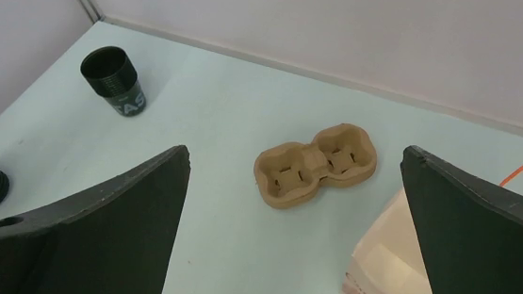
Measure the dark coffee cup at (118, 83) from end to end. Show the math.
True size ≈ 15.1 cm
Edge pixels: (94, 51), (140, 111)
Size in pixels = √((140 - 94)² + (111 - 51)²) = 76 px
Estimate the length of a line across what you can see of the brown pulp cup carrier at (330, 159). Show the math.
True size ≈ 21.1 cm
Edge pixels: (258, 185), (372, 145)
Size in pixels = √((372 - 258)² + (185 - 145)²) = 121 px
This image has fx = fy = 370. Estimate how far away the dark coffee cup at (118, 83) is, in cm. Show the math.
Distance from the camera = focal length · true size / size in pixels = 370 · 15.1 / 76 = 73.5 cm
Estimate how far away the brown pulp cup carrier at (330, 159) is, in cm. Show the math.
Distance from the camera = focal length · true size / size in pixels = 370 · 21.1 / 121 = 64.5 cm
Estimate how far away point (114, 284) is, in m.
0.089
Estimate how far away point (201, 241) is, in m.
0.640
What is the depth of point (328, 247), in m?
0.624
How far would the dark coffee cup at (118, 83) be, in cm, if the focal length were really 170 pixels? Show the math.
Distance from the camera = focal length · true size / size in pixels = 170 · 15.1 / 76 = 33.8 cm
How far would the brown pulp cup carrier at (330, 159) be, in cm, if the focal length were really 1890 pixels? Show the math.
Distance from the camera = focal length · true size / size in pixels = 1890 · 21.1 / 121 = 329.6 cm
